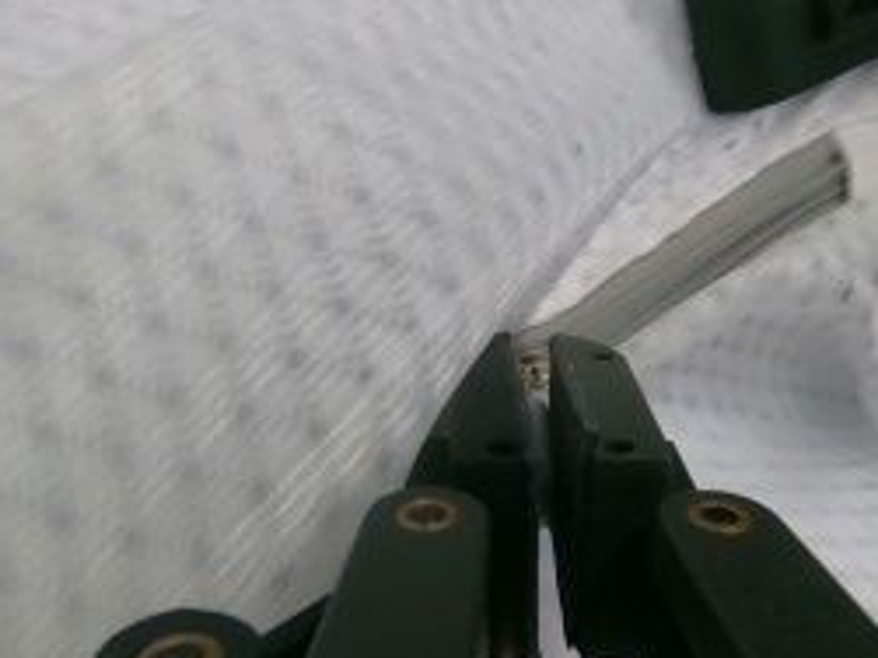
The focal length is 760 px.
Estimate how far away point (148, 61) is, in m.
0.117
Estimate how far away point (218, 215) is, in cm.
11.6
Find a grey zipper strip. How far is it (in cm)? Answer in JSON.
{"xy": [715, 246], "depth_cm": 14.9}
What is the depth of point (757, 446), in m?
0.147
